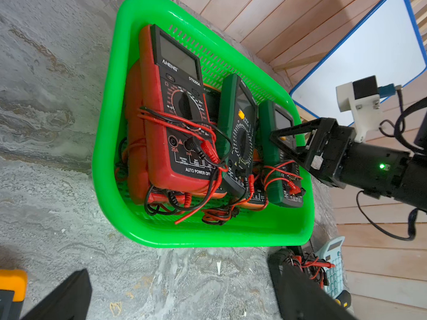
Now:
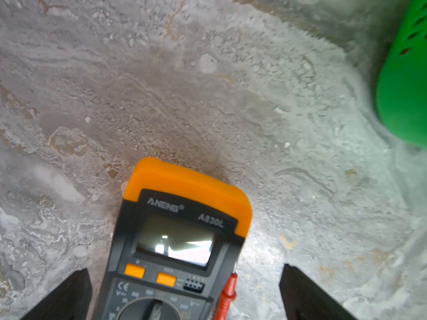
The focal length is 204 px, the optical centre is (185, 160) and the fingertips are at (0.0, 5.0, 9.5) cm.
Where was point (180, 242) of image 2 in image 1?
out of view
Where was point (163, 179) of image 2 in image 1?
out of view
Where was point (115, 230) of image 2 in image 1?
out of view
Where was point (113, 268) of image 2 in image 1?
out of view
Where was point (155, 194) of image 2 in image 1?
out of view
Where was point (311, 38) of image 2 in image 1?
[64, 171]
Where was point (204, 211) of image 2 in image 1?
out of view
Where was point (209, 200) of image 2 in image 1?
out of view
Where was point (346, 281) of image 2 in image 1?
[132, 306]
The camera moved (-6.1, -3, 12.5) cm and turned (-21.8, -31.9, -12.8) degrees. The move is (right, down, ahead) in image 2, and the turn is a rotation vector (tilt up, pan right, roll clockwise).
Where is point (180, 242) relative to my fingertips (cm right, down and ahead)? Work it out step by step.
In image 1: out of view, so can't triangulate
Depth by eye: about 10.5 cm
Right of the camera: about -0.2 cm
Down from the camera: about 3.9 cm
Offset = (right, down, depth) - fingertips = (-0.2, 3.9, 10.5) - (0.0, 5.0, 9.5) = (-0.2, -1.1, 1.0) cm
Is that point where the fingertips would close? maybe
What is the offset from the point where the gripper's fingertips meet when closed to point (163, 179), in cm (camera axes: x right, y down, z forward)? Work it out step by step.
In image 1: out of view, so can't triangulate
Depth by eye: about 9.8 cm
Right of the camera = (x - centre x) * depth / focal length = (163 - 185) * 9.8 / 204 = -1.1 cm
Down from the camera = (y - centre y) * depth / focal length = (179 - 160) * 9.8 / 204 = 0.9 cm
Offset = (right, down, depth) - fingertips = (-1.1, 0.9, 9.8) - (0.0, 5.0, 9.5) = (-1.1, -4.1, 0.3) cm
Is that point where the fingertips would close? no
